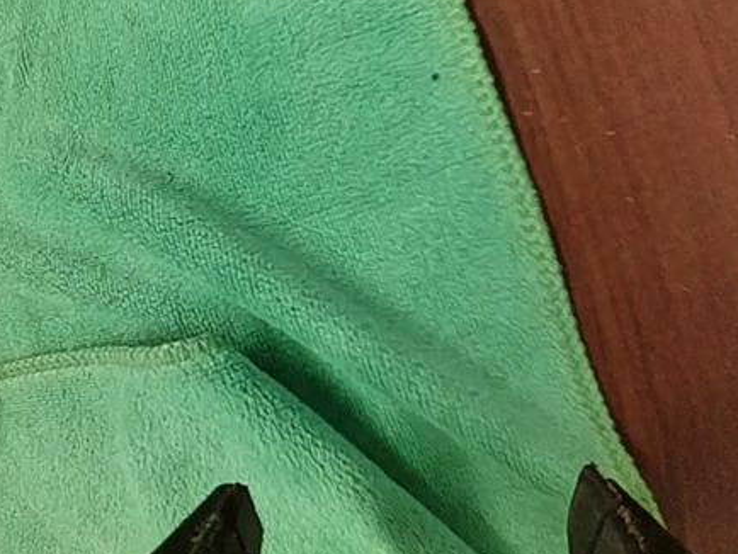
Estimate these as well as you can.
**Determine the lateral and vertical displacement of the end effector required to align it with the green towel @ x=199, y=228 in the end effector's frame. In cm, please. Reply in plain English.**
It's 5.3 cm left and 2.8 cm up in the gripper's frame.

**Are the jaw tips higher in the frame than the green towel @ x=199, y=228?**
No.

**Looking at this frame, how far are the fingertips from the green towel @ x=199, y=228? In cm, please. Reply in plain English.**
Approximately 8.4 cm.

